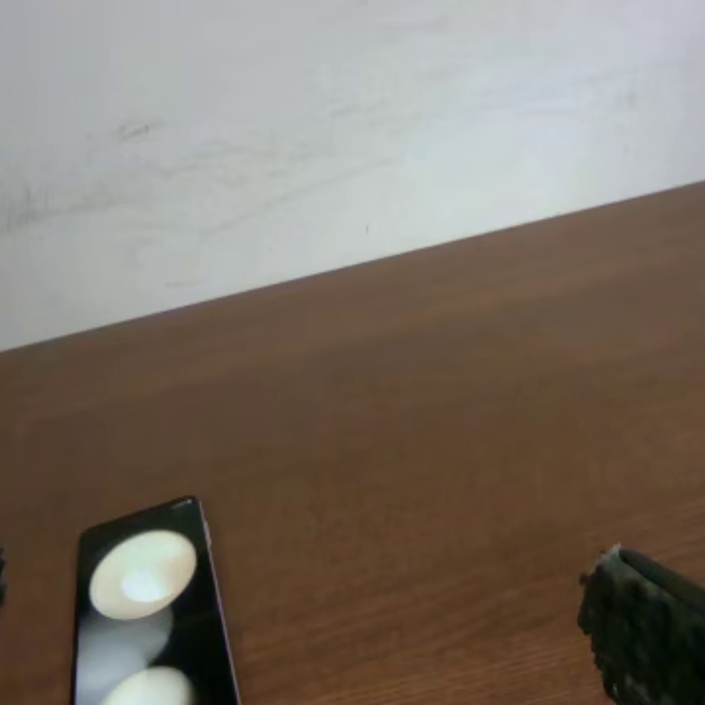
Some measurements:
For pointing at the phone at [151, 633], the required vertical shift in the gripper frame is down.
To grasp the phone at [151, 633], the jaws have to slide left.
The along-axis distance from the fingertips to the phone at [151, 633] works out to 136 millimetres.
